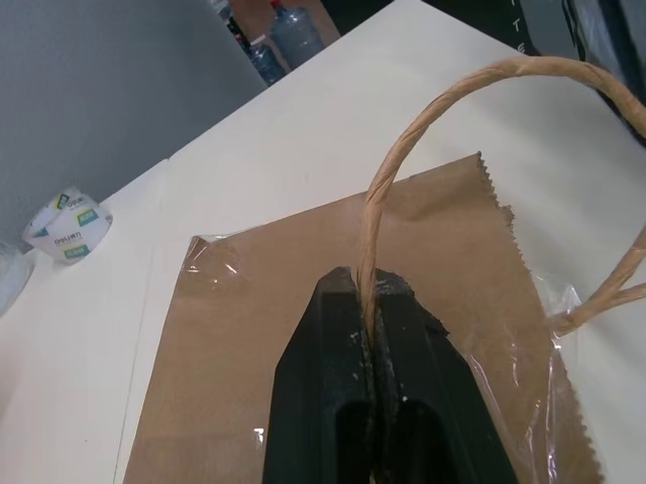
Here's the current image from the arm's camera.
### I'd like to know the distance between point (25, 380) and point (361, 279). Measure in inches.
Close to 17.3 inches.

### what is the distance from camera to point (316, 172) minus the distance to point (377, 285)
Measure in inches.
Something like 9.9 inches.

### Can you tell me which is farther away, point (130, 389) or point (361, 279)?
Point (130, 389) lies farther out.

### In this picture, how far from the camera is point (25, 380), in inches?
Estimated at 15.0 inches.

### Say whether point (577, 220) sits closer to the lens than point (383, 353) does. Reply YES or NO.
NO

